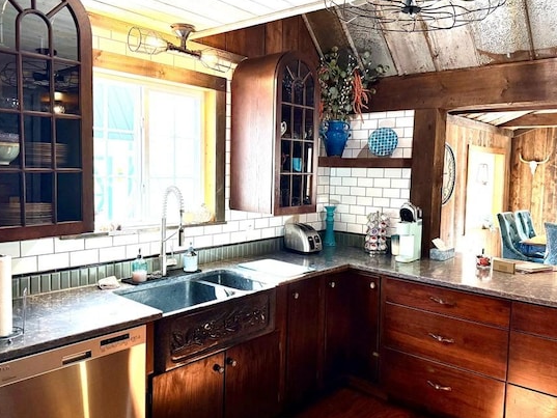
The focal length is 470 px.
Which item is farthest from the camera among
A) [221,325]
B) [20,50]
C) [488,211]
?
[488,211]

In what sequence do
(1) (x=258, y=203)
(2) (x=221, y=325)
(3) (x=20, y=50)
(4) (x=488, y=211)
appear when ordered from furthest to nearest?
(4) (x=488, y=211), (1) (x=258, y=203), (2) (x=221, y=325), (3) (x=20, y=50)

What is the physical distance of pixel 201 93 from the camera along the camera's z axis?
310 centimetres

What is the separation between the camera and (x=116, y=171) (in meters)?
2.70

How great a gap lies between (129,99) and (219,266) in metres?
1.15

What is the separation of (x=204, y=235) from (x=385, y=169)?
1.54 metres

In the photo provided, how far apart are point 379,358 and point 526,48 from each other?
2241 mm

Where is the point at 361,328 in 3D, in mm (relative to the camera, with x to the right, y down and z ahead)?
(573, 822, 3216)

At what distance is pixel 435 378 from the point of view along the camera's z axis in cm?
288

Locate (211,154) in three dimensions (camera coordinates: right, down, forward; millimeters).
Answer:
(-451, -369, 3145)

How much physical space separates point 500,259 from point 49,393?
2716 mm

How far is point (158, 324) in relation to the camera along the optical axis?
2095 millimetres

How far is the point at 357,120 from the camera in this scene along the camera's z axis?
3.83 m

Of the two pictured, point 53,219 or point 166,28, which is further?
point 166,28

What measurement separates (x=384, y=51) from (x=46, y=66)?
7.91 feet

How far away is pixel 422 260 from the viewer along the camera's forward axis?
10.9 feet

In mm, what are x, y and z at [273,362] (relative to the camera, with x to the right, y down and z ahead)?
(-29, 890, 2720)

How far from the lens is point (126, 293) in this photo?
2.44 metres

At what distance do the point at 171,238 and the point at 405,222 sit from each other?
1.63 m

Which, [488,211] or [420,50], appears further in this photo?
[488,211]

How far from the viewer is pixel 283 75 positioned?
2.96 meters

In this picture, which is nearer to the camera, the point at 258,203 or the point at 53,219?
the point at 53,219

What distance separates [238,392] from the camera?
98.6 inches
